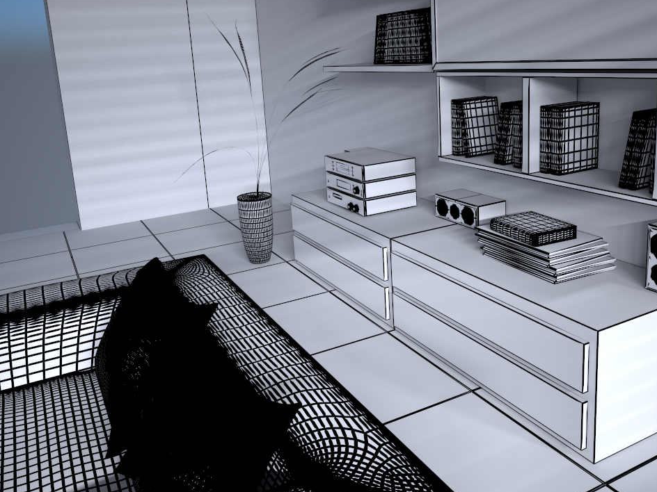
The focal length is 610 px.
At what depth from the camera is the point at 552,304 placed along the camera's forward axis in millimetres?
2056

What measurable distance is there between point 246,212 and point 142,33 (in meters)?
2.07

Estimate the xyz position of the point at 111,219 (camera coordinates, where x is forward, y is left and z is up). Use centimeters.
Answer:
(510, 181, 22)

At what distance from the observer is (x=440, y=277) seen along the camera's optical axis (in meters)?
2.49

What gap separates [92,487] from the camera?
5.18ft

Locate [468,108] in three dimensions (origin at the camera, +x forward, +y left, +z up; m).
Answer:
(2.70, -0.63, 0.61)

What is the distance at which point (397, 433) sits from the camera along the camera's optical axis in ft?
7.25

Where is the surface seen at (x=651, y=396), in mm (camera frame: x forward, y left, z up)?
(2062, -1051, -486)

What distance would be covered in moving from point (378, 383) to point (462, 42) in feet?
4.71

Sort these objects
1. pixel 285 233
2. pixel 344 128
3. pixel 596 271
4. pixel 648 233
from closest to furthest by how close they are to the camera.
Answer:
1. pixel 648 233
2. pixel 596 271
3. pixel 344 128
4. pixel 285 233

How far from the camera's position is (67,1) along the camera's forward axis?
4.51 meters

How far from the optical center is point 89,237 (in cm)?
481

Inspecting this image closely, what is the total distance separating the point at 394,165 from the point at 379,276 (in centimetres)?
62

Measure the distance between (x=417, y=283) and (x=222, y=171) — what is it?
3.17 meters

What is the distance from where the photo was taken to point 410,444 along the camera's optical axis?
215 centimetres

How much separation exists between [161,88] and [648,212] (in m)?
3.95

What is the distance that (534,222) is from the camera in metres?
2.40

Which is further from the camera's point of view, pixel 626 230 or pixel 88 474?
pixel 626 230

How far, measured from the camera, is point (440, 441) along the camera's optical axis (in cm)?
215

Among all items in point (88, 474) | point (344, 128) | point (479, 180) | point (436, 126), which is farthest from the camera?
point (344, 128)

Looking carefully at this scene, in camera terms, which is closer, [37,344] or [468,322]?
[37,344]

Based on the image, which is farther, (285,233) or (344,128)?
(285,233)

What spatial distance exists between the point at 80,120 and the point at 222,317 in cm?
354
